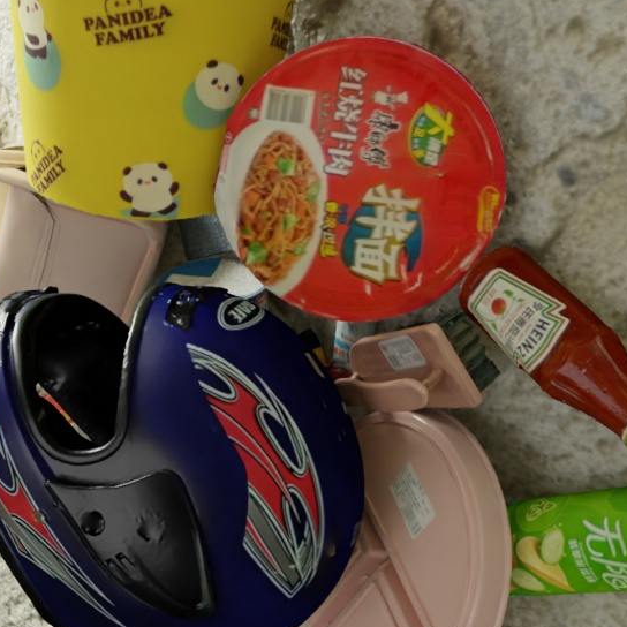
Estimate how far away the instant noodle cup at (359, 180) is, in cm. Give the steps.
Endpoints: (215, 182), (505, 182)
Physical size: about 20.1 cm
Size in the image = 505 - 215 = 290 px
Focal length: about 1060 px
Depth = focal length * physical size / size in the image = 1060 * 20.1 / 290 = 73.5 cm
